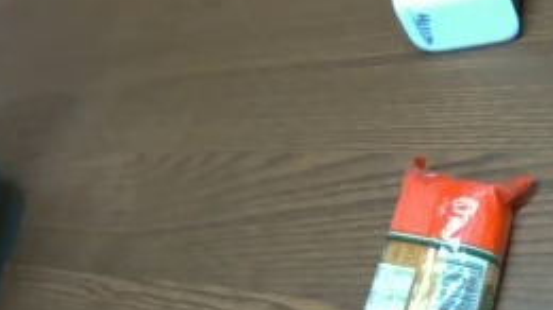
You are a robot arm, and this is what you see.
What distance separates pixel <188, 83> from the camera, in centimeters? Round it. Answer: 71 cm
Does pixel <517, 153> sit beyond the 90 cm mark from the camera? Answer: no
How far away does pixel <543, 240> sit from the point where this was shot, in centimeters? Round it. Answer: 41 cm
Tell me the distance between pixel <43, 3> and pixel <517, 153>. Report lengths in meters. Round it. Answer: 0.72 m
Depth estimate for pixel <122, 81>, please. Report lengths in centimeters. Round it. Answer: 78 cm
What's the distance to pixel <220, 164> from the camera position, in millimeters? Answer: 628 mm
